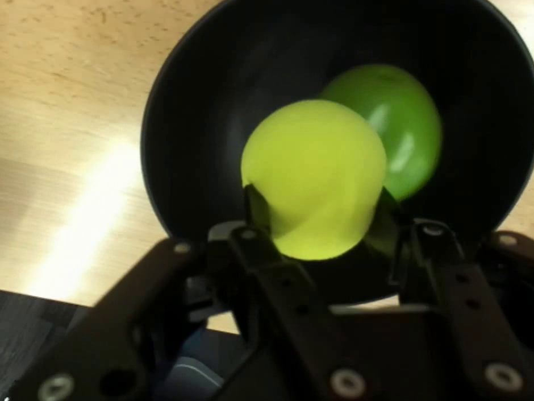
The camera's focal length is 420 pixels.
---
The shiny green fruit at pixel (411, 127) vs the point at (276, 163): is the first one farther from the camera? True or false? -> True.
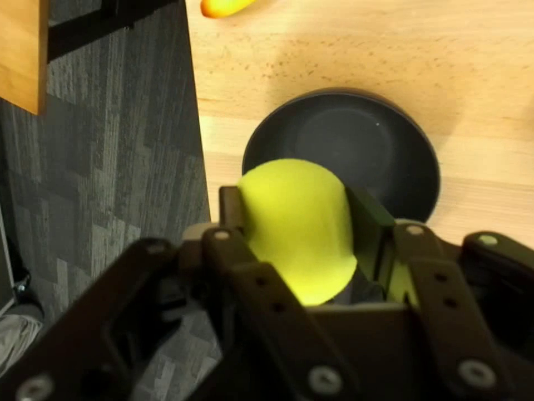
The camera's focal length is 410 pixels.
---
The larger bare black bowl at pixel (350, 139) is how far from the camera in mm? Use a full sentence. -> Looking through the camera, the larger bare black bowl at pixel (350, 139) is about 396 millimeters away.
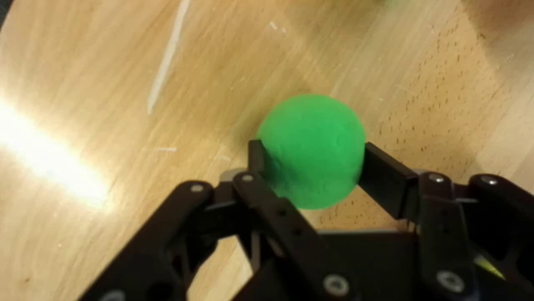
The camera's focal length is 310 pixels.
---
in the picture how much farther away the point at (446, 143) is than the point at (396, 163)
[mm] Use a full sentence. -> The extra depth of the point at (446, 143) over the point at (396, 163) is 70 millimeters.
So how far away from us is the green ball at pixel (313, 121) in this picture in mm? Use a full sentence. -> The range from the camera to the green ball at pixel (313, 121) is 150 millimeters.
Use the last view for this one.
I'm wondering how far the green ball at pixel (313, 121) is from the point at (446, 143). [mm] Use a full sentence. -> Measured in 3D, the distance from the point at (446, 143) to the green ball at pixel (313, 121) is 115 millimeters.
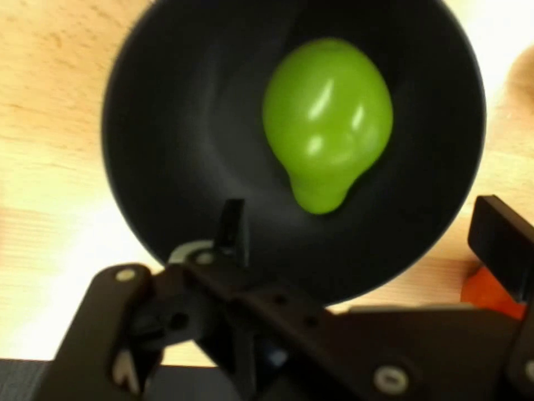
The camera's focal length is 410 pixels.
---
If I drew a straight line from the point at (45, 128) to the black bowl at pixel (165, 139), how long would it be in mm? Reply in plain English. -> Straight-line distance, the point at (45, 128) to the black bowl at pixel (165, 139): 76 millimeters.
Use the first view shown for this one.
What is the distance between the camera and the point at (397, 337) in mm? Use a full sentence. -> Looking through the camera, the point at (397, 337) is about 88 millimeters away.
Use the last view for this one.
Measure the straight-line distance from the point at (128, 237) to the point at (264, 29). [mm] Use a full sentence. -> From the point at (128, 237) to the point at (264, 29) it is 153 millimeters.
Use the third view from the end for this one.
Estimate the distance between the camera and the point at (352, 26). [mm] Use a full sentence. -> The point at (352, 26) is at a depth of 353 millimeters.
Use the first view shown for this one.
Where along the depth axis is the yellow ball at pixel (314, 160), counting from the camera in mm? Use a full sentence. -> Measured from the camera, the yellow ball at pixel (314, 160) is 150 millimeters away.
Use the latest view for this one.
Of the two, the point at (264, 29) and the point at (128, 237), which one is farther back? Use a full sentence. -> Of the two, the point at (264, 29) and the point at (128, 237), the farther is the point at (128, 237).
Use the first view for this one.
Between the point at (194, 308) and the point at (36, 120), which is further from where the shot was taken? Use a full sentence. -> Of the point at (36, 120) and the point at (194, 308), the one sitting further away is the point at (36, 120).
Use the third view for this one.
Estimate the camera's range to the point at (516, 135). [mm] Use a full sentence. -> The photo places the point at (516, 135) at a depth of 217 millimeters.
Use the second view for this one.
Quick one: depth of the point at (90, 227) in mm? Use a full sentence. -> The point at (90, 227) lies at roughly 1830 millimeters from the camera.
